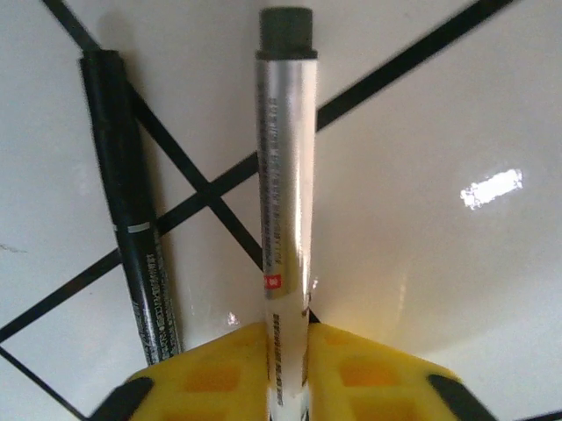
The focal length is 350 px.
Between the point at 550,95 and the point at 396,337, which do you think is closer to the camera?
the point at 550,95

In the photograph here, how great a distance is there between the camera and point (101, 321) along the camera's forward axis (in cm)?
10.2

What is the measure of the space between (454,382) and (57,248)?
0.323ft

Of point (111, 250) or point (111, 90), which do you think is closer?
point (111, 90)

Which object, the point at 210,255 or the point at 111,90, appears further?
the point at 210,255

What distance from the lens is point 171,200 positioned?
0.081 m

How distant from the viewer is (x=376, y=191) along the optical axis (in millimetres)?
73

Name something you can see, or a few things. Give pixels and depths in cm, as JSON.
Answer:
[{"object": "black pen", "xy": [130, 219], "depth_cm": 7.5}, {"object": "silver marker", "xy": [285, 193], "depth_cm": 6.3}]

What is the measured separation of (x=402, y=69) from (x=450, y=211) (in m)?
0.031

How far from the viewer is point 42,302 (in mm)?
103

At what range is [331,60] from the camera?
63 mm

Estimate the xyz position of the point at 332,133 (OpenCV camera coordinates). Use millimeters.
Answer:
(10, -16, 69)

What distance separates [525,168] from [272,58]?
52 mm

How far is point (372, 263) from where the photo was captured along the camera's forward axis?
80 mm

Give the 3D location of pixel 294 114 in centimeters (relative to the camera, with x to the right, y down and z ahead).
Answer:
(0.2, -1.7, 5.8)

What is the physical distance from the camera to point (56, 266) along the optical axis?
0.095 meters

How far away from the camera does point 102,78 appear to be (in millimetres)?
65

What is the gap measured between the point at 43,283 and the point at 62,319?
0.53 inches
